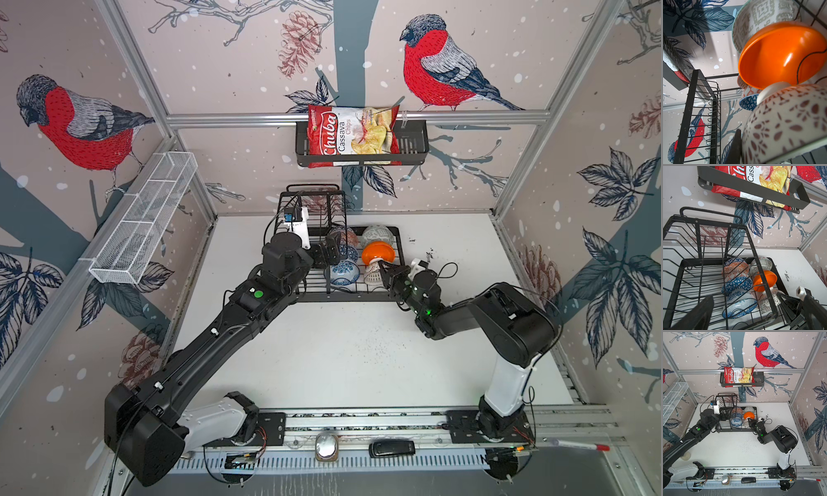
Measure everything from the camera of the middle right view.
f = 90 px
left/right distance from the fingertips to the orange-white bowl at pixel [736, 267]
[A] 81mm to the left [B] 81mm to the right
[A] 81mm to the left
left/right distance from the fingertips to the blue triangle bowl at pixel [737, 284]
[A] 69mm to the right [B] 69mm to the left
[B] 69mm to the left
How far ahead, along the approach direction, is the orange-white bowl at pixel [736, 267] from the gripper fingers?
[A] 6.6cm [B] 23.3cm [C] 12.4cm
[B] 23.3cm
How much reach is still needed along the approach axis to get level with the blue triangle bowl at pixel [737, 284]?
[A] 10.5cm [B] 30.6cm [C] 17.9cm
[C] 17.9cm
